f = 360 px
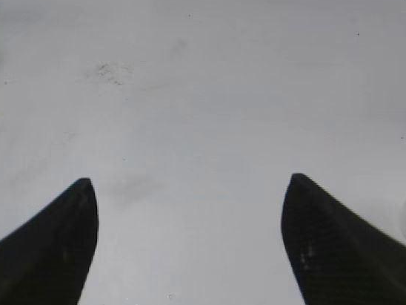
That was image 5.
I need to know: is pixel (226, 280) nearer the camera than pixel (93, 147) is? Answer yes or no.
yes
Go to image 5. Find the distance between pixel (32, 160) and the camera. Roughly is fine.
40 cm
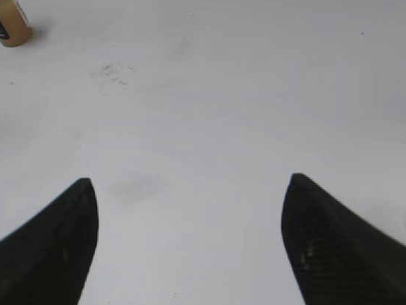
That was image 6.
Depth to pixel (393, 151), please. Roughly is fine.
38 cm
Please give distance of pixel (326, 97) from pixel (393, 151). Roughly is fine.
9 cm
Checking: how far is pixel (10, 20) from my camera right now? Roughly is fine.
49 cm
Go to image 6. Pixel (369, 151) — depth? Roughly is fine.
38 cm
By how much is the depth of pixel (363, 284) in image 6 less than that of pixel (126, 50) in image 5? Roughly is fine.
42 cm
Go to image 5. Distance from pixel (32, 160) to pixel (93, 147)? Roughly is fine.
7 cm
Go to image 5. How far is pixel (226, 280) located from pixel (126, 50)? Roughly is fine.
33 cm
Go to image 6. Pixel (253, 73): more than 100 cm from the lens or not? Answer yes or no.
no
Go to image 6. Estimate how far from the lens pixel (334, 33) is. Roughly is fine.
48 cm
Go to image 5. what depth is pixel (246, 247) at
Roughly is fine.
33 cm
